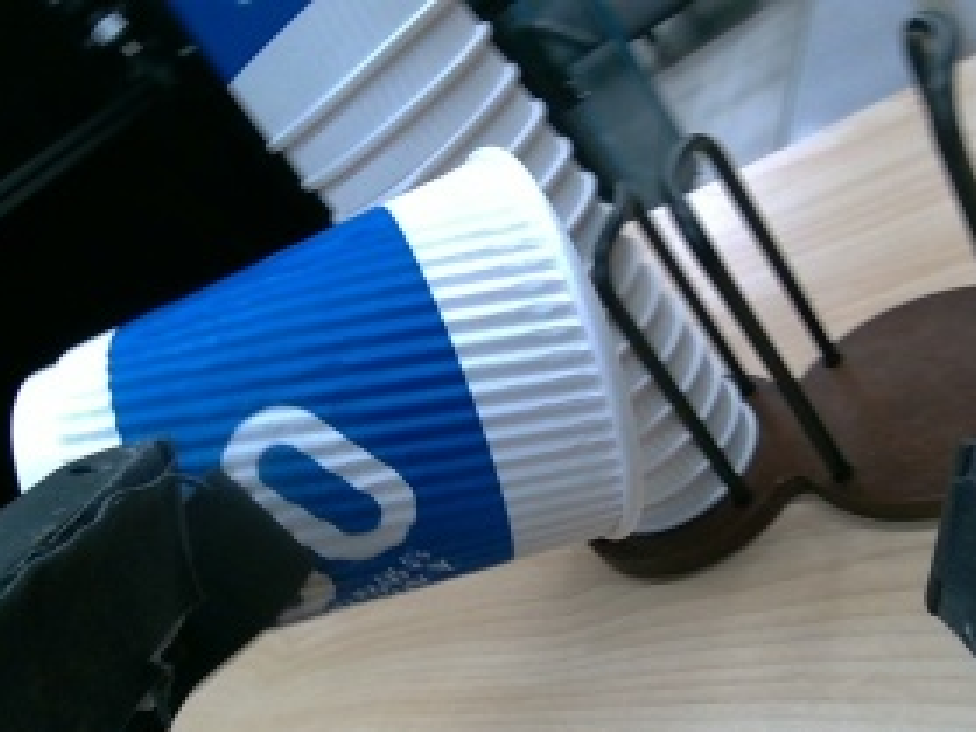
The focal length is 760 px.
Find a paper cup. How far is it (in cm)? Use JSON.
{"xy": [386, 376], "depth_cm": 11.2}
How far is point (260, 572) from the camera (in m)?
0.107
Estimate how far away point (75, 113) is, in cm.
117.8
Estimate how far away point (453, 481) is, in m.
0.117
